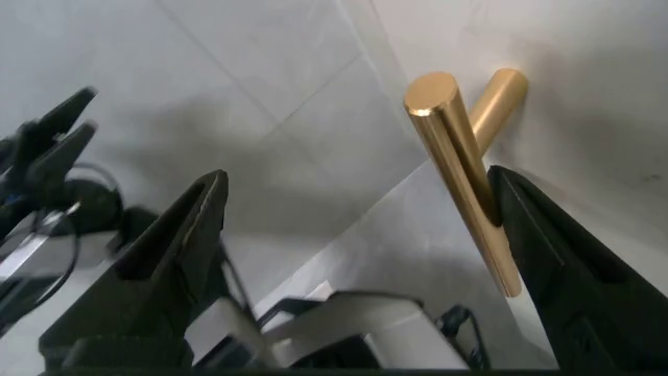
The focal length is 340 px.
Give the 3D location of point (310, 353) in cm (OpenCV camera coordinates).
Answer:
(-4.5, 33.2, 69.2)

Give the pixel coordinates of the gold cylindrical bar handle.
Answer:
(458, 179)

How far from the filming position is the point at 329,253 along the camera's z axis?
3.766 feet

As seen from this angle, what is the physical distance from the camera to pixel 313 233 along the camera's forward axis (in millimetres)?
1031

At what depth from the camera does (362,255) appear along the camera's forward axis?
3.489ft

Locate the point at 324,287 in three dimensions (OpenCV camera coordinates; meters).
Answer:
(-0.028, 0.320, 1.114)

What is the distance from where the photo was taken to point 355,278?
3.453 feet

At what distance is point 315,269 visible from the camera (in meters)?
1.16

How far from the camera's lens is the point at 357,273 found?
105.3 cm

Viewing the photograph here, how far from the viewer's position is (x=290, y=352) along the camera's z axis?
71.8 cm

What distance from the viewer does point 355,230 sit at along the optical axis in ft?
3.64
